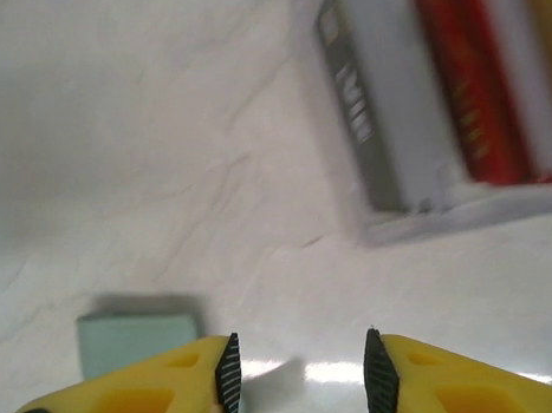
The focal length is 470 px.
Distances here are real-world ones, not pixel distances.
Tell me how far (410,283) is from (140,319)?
15.0 cm

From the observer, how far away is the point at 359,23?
0.15 meters

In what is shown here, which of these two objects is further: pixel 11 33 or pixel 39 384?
pixel 39 384

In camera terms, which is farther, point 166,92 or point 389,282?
point 166,92

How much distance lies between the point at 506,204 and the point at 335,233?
0.08 metres

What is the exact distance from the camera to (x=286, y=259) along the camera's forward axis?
0.23m

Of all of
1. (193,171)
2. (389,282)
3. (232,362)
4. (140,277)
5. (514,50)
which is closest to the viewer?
(232,362)

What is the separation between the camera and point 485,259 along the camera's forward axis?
0.20 m

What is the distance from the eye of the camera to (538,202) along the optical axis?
0.624 ft

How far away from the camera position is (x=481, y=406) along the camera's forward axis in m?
0.07

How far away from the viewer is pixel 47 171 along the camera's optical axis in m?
0.28

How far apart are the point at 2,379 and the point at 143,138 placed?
0.638 feet

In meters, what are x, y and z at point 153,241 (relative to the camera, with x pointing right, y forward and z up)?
(-0.068, 0.261, -0.019)

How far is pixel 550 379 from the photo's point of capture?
0.20m

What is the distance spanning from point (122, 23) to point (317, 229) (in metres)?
0.15

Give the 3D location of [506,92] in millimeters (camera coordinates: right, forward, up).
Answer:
(68, 133, 34)

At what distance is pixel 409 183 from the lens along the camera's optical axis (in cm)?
15.3

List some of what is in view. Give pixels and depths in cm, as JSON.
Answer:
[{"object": "credit cards", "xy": [478, 65], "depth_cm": 14.2}]
